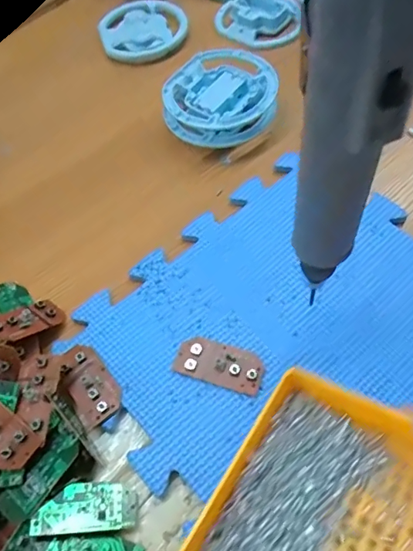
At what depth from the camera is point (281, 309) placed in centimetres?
34.6

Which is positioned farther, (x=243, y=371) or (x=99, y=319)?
(x=99, y=319)

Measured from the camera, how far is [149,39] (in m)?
0.539

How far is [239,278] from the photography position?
1.187 ft

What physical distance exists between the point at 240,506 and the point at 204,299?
161 mm

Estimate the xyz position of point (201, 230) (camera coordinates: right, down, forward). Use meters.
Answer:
(-0.004, -0.038, 0.396)

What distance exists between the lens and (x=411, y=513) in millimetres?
221

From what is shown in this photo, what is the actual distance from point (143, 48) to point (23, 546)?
493 millimetres

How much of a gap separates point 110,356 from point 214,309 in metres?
0.084

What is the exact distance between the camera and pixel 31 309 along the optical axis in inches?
14.08

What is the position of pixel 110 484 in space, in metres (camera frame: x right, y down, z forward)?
(-0.060, 0.132, 0.296)

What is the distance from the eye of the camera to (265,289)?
0.354m

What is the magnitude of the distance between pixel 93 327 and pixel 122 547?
148mm

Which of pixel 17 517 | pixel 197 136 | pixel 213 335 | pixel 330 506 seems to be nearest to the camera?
pixel 330 506

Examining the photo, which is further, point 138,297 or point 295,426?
point 138,297

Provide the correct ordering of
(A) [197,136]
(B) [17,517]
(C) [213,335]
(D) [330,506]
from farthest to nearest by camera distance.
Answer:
(A) [197,136] > (C) [213,335] > (B) [17,517] > (D) [330,506]

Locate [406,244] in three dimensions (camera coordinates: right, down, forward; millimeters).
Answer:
(158, -25, 370)

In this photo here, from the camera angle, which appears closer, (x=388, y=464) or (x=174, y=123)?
(x=388, y=464)

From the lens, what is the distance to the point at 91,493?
0.953 feet

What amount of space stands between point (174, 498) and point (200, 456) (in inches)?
1.19

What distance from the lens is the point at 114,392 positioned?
0.321 meters

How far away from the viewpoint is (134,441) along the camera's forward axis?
31.4 centimetres

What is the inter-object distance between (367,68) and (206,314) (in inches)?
9.04
